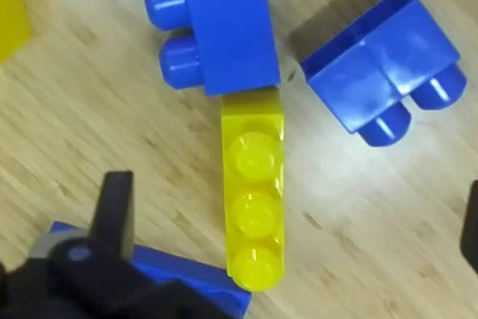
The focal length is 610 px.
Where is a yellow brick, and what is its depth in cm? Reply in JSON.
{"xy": [250, 113], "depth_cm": 30.1}
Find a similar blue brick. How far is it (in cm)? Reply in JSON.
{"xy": [388, 60], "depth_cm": 28.7}
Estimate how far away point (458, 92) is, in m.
0.297
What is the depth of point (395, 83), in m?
0.289
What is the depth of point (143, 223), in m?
0.371
